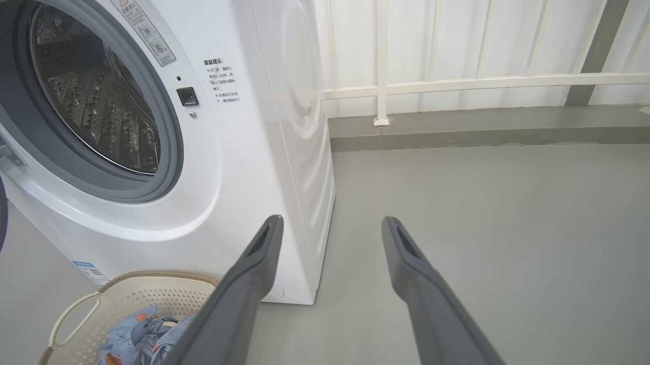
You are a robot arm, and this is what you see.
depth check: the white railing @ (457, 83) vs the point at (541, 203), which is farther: The white railing @ (457, 83).
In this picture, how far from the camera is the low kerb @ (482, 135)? ~0.968 m.
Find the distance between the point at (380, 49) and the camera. ~0.967 m.
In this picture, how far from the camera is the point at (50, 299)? ~0.625 m.
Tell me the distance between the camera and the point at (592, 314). ~0.430 m.
